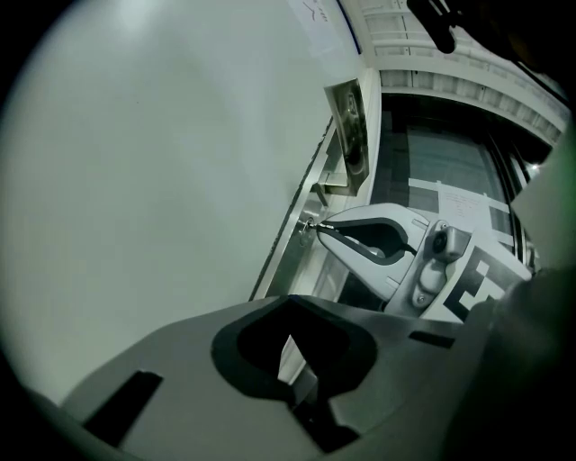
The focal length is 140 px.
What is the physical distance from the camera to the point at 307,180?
0.17 m

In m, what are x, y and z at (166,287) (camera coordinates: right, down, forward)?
(-0.078, 0.037, 0.065)

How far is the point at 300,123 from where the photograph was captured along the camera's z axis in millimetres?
131

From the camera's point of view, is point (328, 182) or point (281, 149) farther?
point (328, 182)

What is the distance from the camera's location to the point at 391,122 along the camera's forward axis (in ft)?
2.07

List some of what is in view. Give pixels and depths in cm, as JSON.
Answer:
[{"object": "key", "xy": [309, 222], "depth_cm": 17.6}]

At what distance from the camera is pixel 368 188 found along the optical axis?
0.30m

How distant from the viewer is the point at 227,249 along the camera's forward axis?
101 mm

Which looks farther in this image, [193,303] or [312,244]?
[312,244]

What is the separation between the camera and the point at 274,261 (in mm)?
146

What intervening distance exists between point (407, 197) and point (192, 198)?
0.79m

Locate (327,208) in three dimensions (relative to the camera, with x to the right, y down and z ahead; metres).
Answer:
(0.062, -0.034, 0.208)

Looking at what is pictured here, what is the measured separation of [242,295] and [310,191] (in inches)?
5.54

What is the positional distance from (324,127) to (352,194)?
0.11m

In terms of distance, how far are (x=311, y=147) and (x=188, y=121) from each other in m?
0.15

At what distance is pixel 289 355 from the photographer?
0.18 meters

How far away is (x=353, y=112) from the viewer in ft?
0.25

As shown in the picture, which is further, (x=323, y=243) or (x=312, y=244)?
(x=312, y=244)
